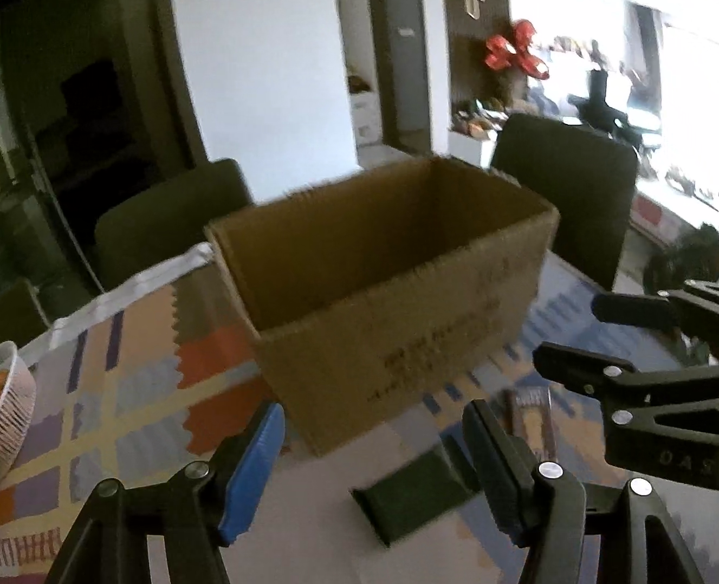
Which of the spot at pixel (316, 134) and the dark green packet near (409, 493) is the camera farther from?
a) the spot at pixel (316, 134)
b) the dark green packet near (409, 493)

a) the spot at pixel (316, 134)

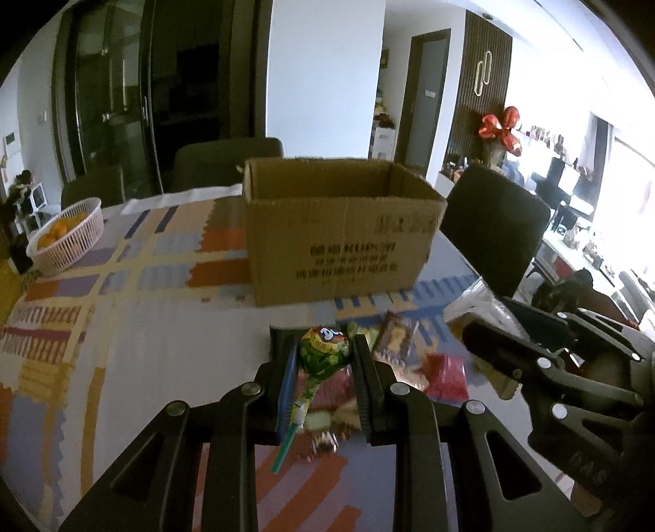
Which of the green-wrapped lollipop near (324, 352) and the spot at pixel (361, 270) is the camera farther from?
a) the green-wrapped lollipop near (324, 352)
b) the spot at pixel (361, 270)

b) the spot at pixel (361, 270)

